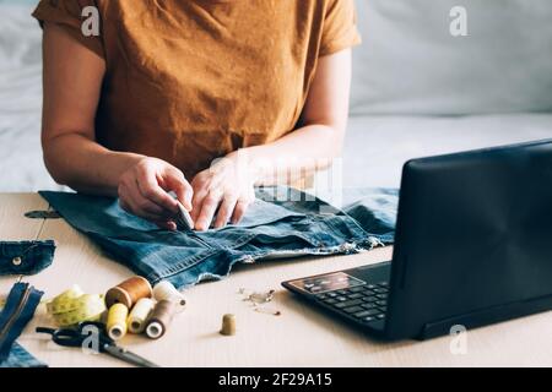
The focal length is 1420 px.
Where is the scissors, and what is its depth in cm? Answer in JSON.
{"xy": [103, 342], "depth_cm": 154.8}
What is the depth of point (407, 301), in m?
1.523
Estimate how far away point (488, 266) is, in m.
1.557
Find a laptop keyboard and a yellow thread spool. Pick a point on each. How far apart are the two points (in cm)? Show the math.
Laptop keyboard: at (360, 301), depth ~ 164.2 cm
Yellow thread spool: at (117, 321), depth ~ 156.9 cm
Offset in the image plane ~ 27.4 cm
Depth offset = 164.2 - 156.9 = 7.3 cm
Distance = sqrt(offset in the image plane**2 + depth offset**2) = sqrt(27.4**2 + 7.3**2) = 28.4 cm
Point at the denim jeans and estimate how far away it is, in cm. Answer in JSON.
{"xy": [232, 244], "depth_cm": 184.8}
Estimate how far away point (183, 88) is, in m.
2.227
